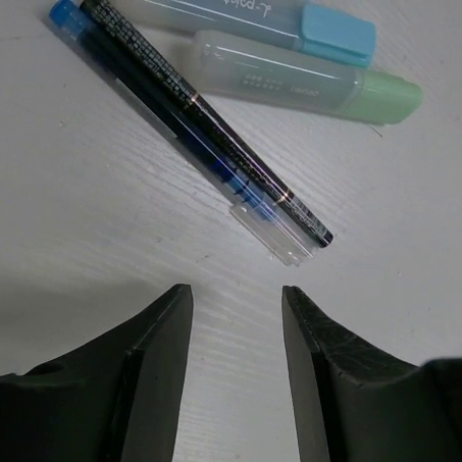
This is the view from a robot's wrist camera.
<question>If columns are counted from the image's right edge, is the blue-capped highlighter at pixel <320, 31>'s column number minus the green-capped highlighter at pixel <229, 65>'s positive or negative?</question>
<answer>negative</answer>
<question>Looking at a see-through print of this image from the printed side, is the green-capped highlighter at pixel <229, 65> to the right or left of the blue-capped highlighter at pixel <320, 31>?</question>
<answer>left</answer>
